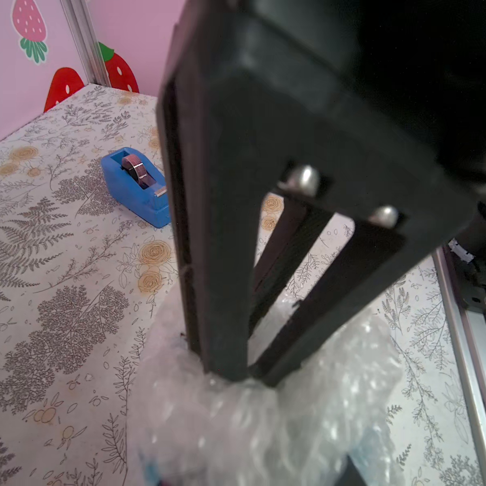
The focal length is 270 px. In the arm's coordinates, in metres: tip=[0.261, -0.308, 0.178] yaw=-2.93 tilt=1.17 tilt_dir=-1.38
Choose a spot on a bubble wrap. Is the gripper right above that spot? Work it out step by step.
Bubble wrap: pixel (211, 432)
Going straight down, the gripper lands at: (255, 455)
Error right in the image ≈ -0.016 m
Error up in the image ≈ -0.011 m (as if seen from straight overhead; perspective puts the point's pixel above the landing spot)
Image right, in the arm's axes = (cos(yaw), sin(yaw)) = (cos(-2.93), sin(-2.93)) = (-0.978, -0.210)
Image up, in the arm's axes = (-sin(yaw), cos(yaw)) = (0.210, -0.978)
Move = error right * image right + error up * image up = -0.016 * (-0.978, -0.210) + (-0.011) * (0.210, -0.978) = (0.013, 0.014) m
Target = tip + move = (0.261, -0.308) + (0.013, 0.014) = (0.274, -0.294) m
Length of the move = sqrt(0.013^2 + 0.014^2) = 0.019 m
Lined up (within 0.02 m)? 0.019 < 0.02, so yes
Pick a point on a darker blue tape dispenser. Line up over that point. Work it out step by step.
Darker blue tape dispenser: pixel (133, 176)
Going straight down, the gripper lands at: (255, 455)
Error right in the image ≈ -0.167 m
Error up in the image ≈ 0.272 m
Image right, in the arm's axes = (cos(yaw), sin(yaw)) = (cos(-2.93), sin(-2.93)) = (-0.978, -0.210)
Image up, in the arm's axes = (-sin(yaw), cos(yaw)) = (0.210, -0.978)
Move = error right * image right + error up * image up = -0.167 * (-0.978, -0.210) + 0.272 * (0.210, -0.978) = (0.220, -0.231) m
Target = tip + move = (0.261, -0.308) + (0.220, -0.231) = (0.481, -0.539) m
Length of the move = sqrt(0.220^2 + (-0.231)^2) = 0.319 m
Lined up before the move (within 0.02 m)? 0.319 >= 0.02, so no
